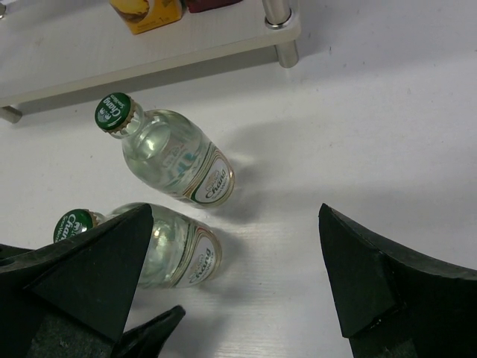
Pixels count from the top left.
Operator: Give me the side offset to the green cap located at 113,113, measured from the fingertips.
Robot: 7.7 centimetres left.
Operator: Moving forward 4.7 centimetres along where it's aimed, does the hand stay short of the green cap located at 113,113? Write 1 for yes and 0 for no.
Robot: 1
Operator: Am I, at my fingertips, closer than 5.8 centimetres to the bottle located at 168,152? Write 1 for yes and 0 for no.
Robot: 0
